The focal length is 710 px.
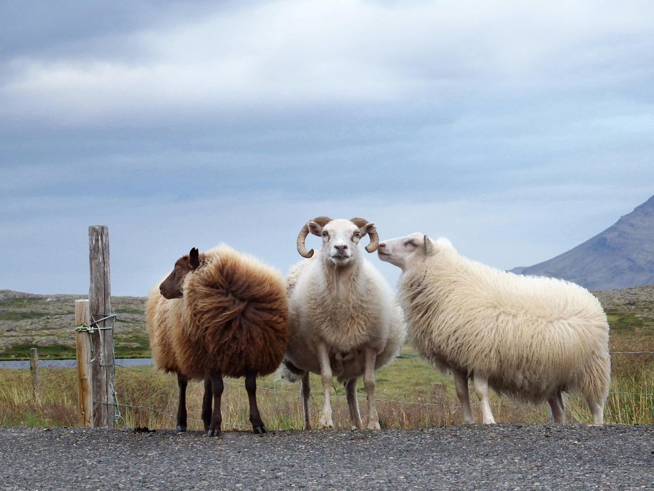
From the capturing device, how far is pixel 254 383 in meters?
9.48

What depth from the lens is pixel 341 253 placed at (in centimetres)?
912

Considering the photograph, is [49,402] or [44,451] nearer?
[44,451]

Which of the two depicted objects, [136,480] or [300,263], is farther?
[300,263]

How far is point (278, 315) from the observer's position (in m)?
9.49

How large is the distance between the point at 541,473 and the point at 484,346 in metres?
2.40

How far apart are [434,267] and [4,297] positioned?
60.5 meters

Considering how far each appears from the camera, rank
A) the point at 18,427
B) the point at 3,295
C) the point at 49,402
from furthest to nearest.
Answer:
the point at 3,295 → the point at 49,402 → the point at 18,427

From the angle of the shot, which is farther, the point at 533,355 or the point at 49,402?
the point at 49,402

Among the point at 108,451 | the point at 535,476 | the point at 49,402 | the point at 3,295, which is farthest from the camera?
the point at 3,295

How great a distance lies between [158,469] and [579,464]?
4.36m

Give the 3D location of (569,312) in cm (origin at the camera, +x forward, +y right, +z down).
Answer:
(952, 324, 89)

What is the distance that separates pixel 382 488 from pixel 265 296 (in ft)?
12.1

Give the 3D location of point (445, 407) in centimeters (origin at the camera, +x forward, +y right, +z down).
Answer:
(1349, 225, 307)

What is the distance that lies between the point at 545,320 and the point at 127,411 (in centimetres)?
751

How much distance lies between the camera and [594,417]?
989 cm

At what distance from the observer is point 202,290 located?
9398mm

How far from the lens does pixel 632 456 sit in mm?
7582

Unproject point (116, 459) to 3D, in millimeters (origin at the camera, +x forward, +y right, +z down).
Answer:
(8289, -2450, 2484)

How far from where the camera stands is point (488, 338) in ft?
30.1

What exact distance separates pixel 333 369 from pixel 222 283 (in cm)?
208

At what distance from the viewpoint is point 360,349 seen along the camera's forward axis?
9.92 metres

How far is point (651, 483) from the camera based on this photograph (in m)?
6.41
